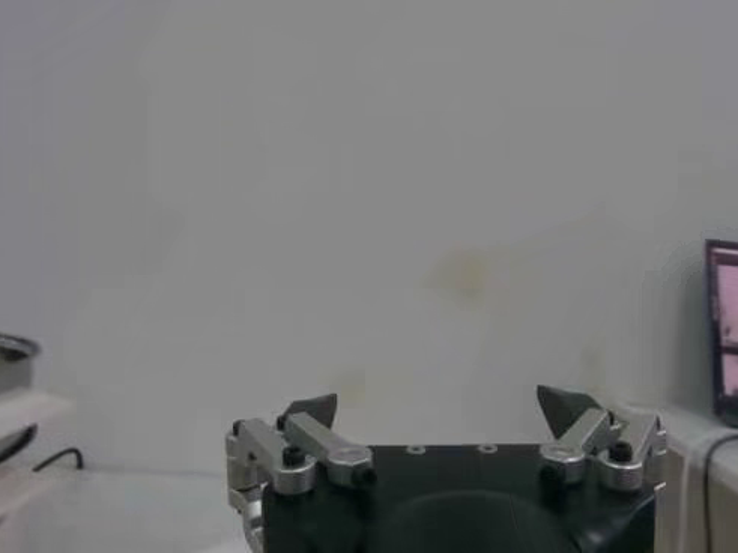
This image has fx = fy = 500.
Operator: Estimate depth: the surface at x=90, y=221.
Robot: 75.6 cm
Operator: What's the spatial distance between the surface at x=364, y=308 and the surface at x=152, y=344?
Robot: 30.6 cm
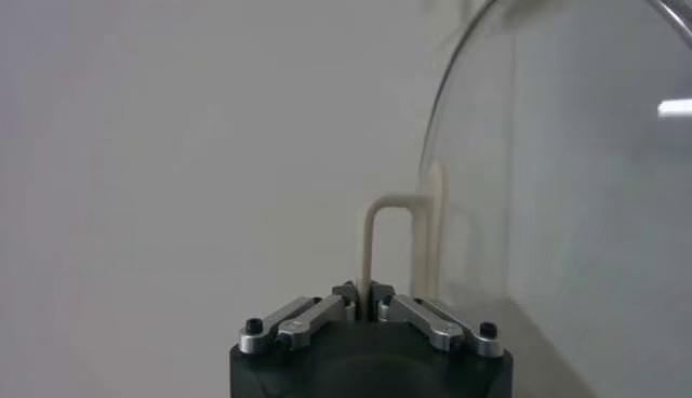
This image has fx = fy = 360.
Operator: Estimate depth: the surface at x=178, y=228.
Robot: 44.5 cm
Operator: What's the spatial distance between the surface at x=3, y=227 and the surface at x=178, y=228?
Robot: 27.6 cm
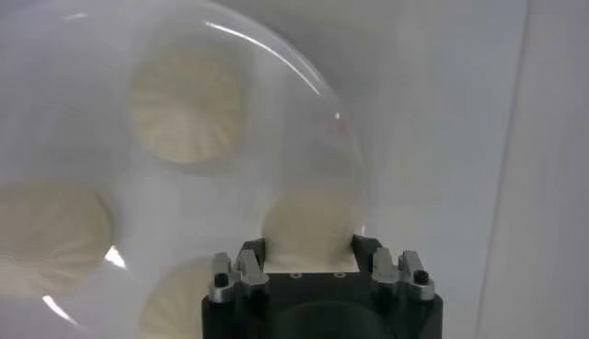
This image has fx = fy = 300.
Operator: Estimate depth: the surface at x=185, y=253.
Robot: 26.0 cm
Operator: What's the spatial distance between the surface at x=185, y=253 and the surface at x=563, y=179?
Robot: 43.0 cm
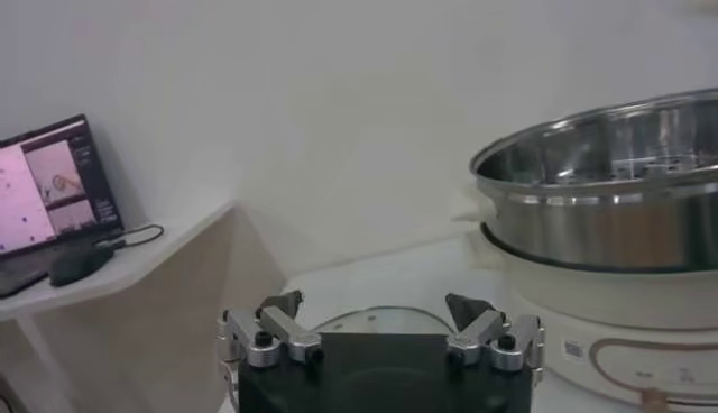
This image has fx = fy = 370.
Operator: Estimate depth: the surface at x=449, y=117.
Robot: 71.2 cm
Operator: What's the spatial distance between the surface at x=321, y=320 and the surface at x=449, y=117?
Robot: 44.4 cm
